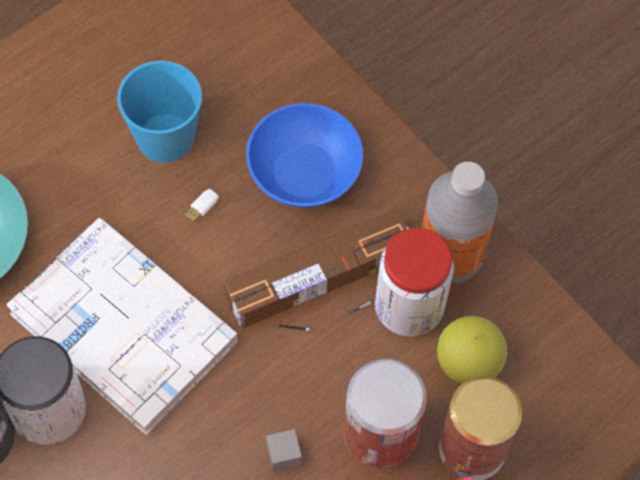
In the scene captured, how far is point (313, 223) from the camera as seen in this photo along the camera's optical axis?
161.7 cm

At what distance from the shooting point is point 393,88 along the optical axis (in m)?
2.59

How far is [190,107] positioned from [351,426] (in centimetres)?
40.4

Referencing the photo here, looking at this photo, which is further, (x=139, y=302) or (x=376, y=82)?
(x=376, y=82)

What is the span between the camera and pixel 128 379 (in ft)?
4.96

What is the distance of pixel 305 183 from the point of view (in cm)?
163.3

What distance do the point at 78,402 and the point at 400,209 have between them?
15.75 inches

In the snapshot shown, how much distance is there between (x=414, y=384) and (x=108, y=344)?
1.041 feet

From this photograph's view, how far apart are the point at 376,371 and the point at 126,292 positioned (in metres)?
0.29

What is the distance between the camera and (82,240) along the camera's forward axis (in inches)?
62.06

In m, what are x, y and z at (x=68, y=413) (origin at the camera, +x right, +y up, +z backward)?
(-0.240, -0.165, -1.459)

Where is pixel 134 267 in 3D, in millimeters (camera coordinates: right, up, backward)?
(-189, -28, -1564)

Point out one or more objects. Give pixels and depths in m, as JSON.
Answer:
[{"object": "plug", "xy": [202, 205], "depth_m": 1.614}, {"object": "can", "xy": [41, 390], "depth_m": 1.415}]

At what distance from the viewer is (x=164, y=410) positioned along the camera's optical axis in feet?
4.97

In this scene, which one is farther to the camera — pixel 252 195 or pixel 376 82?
pixel 376 82

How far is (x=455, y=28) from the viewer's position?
2642 millimetres

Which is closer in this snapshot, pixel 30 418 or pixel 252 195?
pixel 30 418

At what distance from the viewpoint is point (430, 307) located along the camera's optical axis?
4.915 feet
